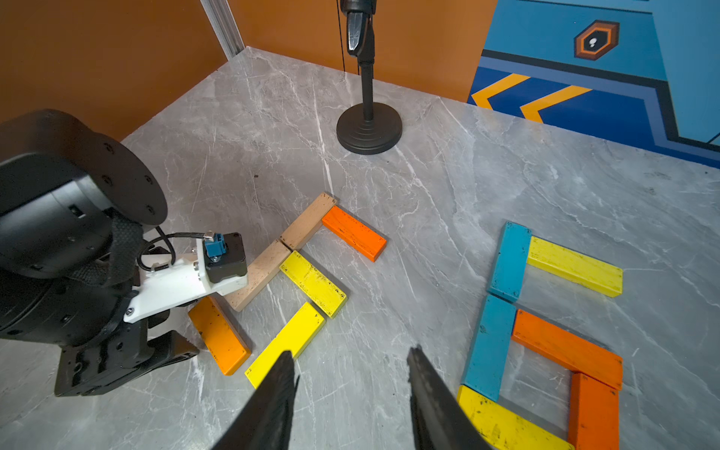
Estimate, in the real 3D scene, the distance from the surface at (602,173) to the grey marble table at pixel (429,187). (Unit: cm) approximately 24.3 cm
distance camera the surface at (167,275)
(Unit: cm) approximately 20.9 cm
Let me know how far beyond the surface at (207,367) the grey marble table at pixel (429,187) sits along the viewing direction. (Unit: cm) approximately 9.6 cm
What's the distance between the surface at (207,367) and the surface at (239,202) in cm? approximately 21.3 cm
